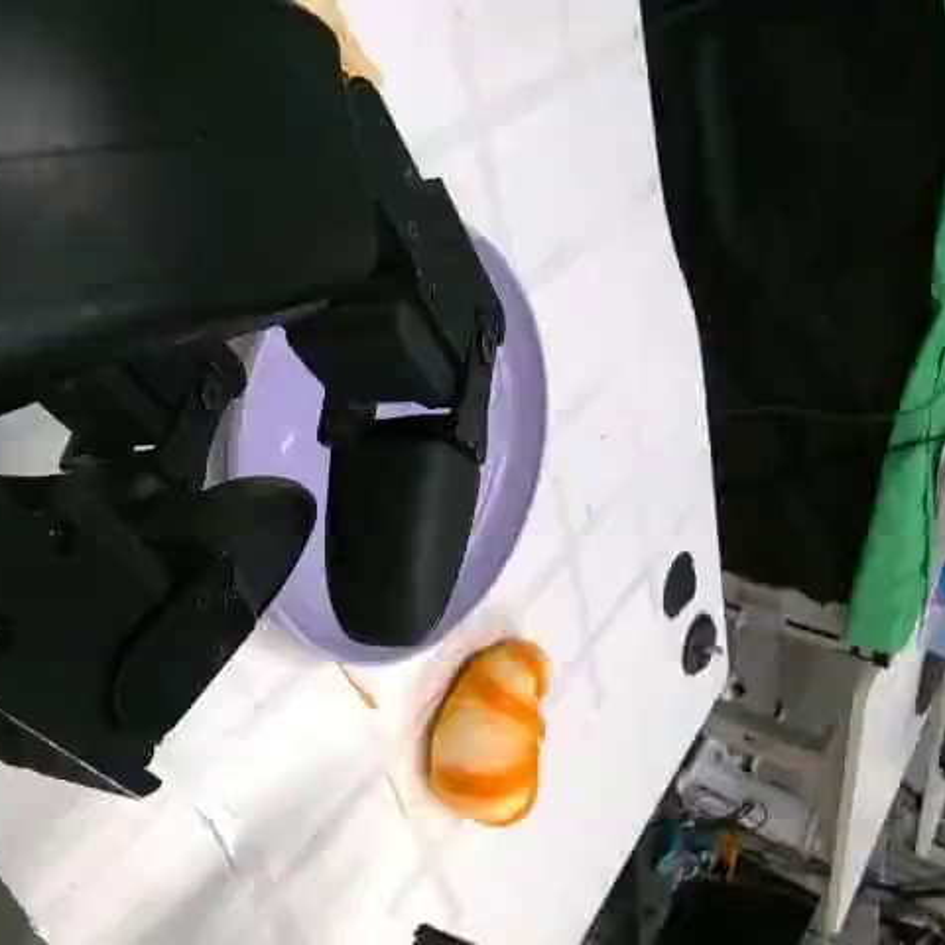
1. Do you know how wide the orange-striped bun is?
About 63 mm.
2. How much does the orange-striped bun measure along its longest side?
About 95 mm.
3. what depth is the plate at
About 405 mm.
